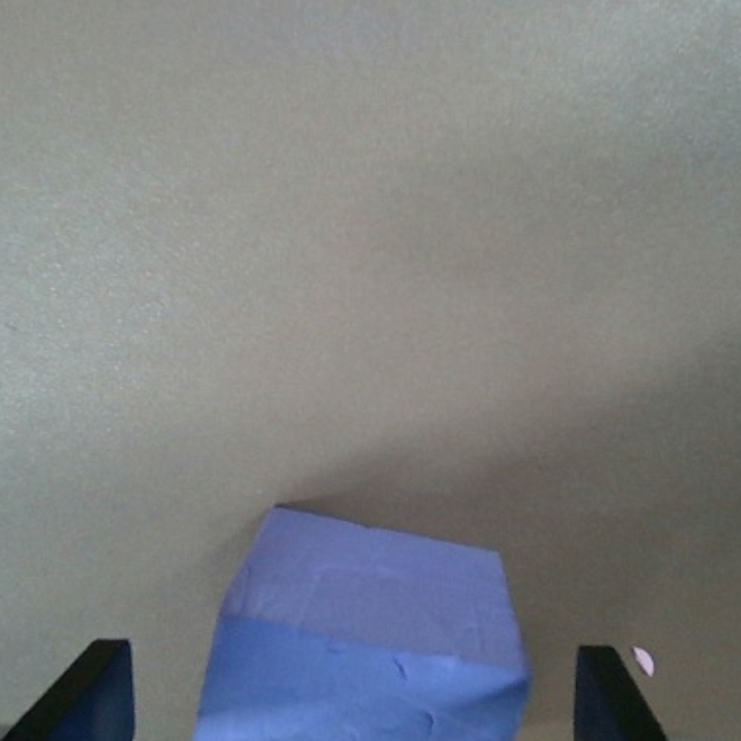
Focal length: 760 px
The separation between the fingertips and the purple block measures 1 inch.
